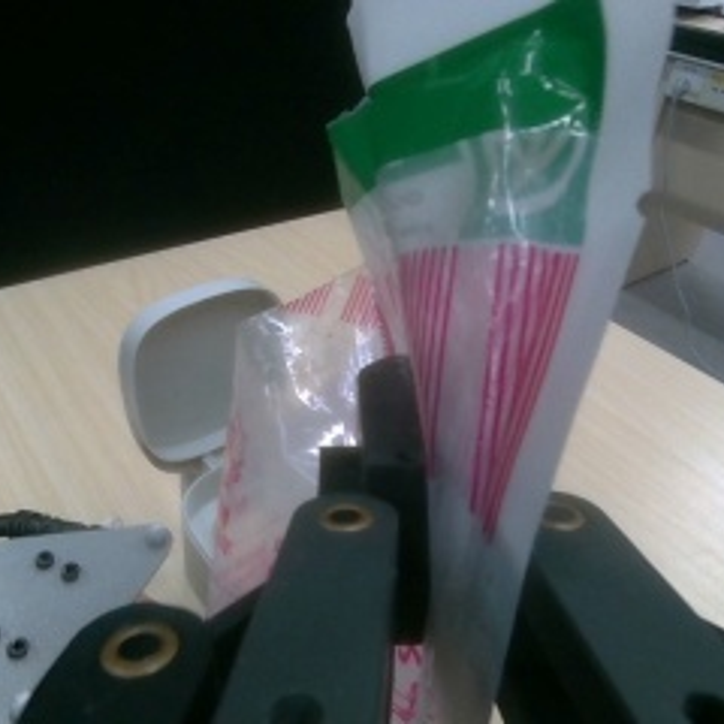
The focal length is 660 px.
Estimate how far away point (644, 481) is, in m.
0.448
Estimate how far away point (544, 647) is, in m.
0.061
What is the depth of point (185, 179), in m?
0.781
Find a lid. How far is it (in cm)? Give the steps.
Pixel: (179, 339)
Edge pixels: (150, 453), (213, 280)
Size in pixels = √((213 - 150)² + (453 - 280)²) = 184 px
True size ≈ 7.6 cm
Depth = focal length × true size / size in pixels = 660 × 7.6 / 184 = 27.3 cm
